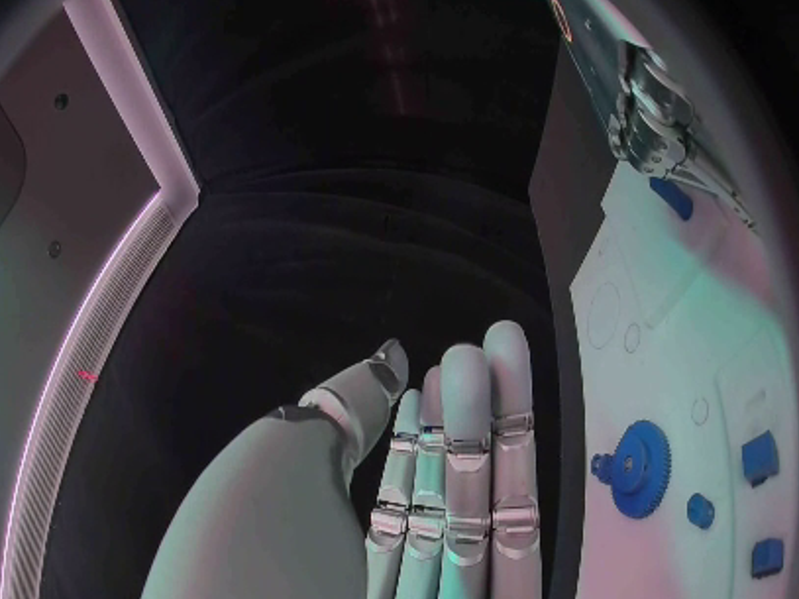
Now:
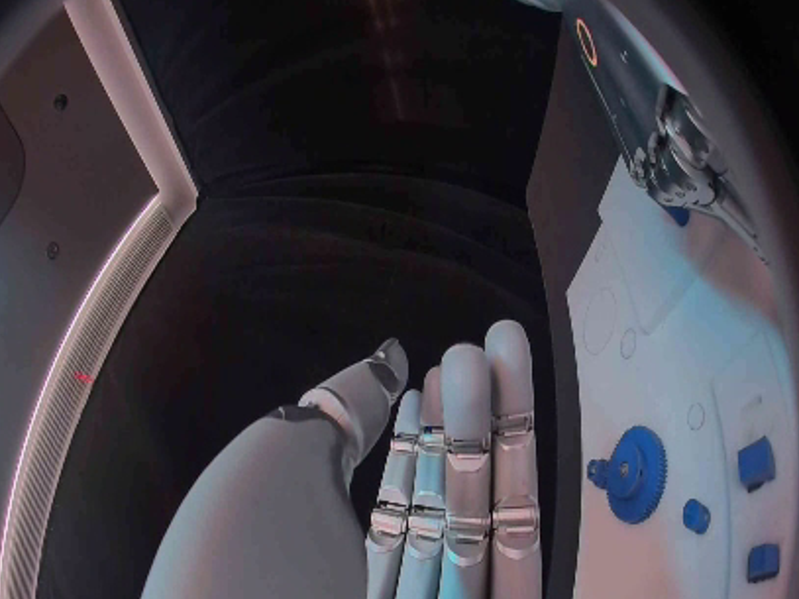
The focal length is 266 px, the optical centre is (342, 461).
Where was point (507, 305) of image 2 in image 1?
[511, 300]
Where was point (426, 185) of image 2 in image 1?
[429, 180]
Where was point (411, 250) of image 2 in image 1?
[414, 245]
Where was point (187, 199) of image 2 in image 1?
[189, 196]
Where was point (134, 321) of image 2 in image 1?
[136, 318]
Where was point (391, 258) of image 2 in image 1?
[394, 253]
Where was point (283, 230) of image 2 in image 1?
[285, 226]
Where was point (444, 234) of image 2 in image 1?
[447, 229]
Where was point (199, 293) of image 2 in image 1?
[201, 289]
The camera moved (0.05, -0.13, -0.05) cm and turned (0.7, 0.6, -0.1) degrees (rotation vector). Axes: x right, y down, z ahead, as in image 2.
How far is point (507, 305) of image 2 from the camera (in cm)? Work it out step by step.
In image 1: (511, 300)
Lens distortion: too large to triangulate
Estimated depth: about 61.8 cm
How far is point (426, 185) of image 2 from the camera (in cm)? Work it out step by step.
In image 1: (429, 180)
Lens distortion: too large to triangulate
Estimated depth: about 82.3 cm
